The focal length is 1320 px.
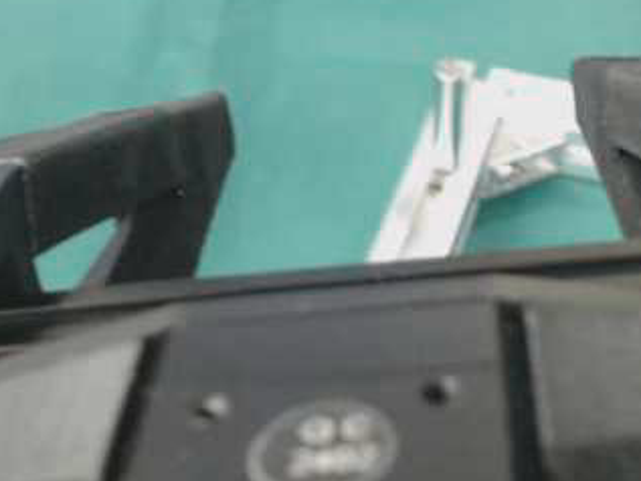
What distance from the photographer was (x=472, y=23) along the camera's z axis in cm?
52.0

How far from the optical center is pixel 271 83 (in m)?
0.494

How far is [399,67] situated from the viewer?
0.502m

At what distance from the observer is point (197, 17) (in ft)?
1.709

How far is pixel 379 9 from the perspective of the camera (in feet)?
1.724

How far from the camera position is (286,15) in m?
0.523

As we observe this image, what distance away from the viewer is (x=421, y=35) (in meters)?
0.515
